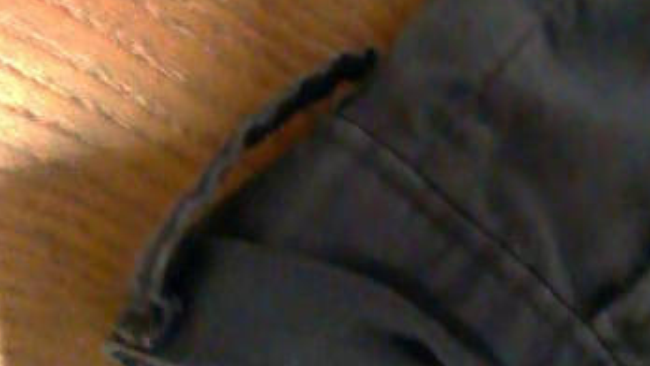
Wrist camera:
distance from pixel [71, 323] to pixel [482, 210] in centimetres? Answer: approx. 6.7 cm
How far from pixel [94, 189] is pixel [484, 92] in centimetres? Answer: approx. 6.1 cm
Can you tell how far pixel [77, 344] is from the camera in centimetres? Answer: approx. 9.4 cm
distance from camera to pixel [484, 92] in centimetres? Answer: approx. 9.7 cm
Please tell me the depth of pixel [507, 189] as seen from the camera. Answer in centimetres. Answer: approx. 10.2 cm
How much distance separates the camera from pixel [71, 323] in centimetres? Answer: approx. 9.3 cm
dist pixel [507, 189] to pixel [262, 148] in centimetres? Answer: approx. 4.2 cm
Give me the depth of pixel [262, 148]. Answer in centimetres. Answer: approx. 9.5 cm
